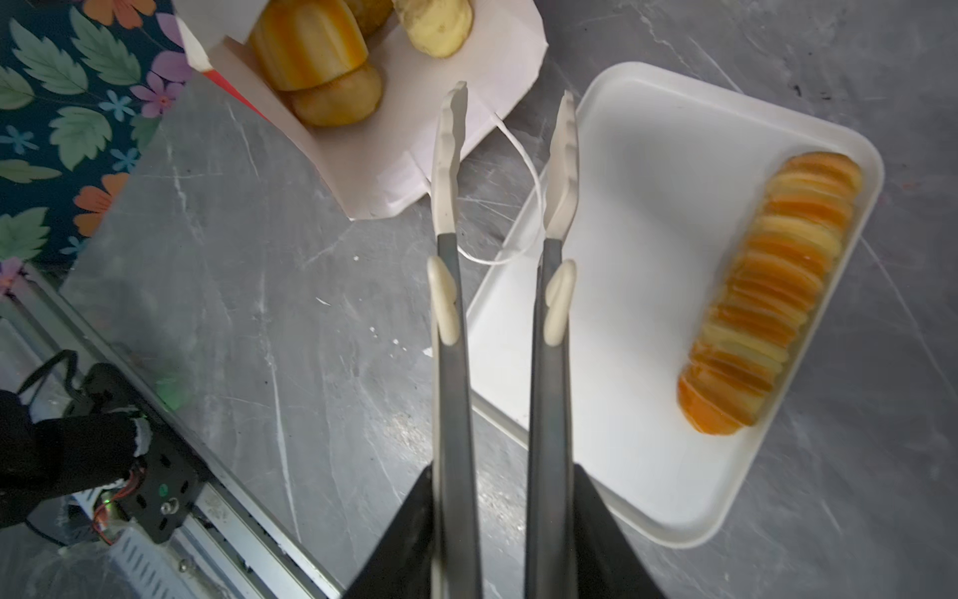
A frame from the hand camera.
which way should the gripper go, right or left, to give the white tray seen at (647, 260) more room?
left
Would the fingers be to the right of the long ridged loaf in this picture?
No
